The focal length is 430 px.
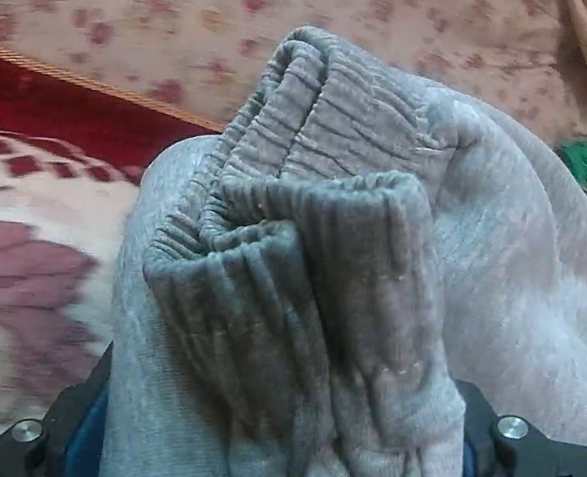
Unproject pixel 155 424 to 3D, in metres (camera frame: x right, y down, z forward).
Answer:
(-0.028, 0.038, 0.079)

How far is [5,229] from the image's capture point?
22.0 centimetres

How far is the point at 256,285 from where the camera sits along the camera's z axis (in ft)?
0.237

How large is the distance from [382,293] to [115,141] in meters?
0.341

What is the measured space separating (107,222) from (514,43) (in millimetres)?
603

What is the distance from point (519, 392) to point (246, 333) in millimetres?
83

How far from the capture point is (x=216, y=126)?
1.342 feet

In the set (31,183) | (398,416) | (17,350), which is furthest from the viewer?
(31,183)

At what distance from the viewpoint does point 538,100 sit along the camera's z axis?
58.5 cm

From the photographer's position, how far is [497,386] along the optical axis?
10.4cm

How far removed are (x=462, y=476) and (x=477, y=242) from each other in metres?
0.061

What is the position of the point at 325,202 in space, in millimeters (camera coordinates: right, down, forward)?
(5, -6, 71)

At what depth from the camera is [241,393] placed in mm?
77

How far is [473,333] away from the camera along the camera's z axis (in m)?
0.106

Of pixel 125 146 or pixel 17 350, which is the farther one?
pixel 125 146

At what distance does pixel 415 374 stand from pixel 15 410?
0.585ft

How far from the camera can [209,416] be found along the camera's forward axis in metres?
0.081

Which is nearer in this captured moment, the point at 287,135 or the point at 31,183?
the point at 287,135

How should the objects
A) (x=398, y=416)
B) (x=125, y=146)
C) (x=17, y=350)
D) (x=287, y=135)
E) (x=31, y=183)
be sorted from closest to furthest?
1. (x=398, y=416)
2. (x=287, y=135)
3. (x=17, y=350)
4. (x=31, y=183)
5. (x=125, y=146)

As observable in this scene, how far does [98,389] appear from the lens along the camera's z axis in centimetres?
8.7

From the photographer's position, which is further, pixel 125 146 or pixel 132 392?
pixel 125 146

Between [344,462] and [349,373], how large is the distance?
0.018 meters

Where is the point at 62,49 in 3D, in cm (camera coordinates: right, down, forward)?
(-20.8, -17.1, 32.5)
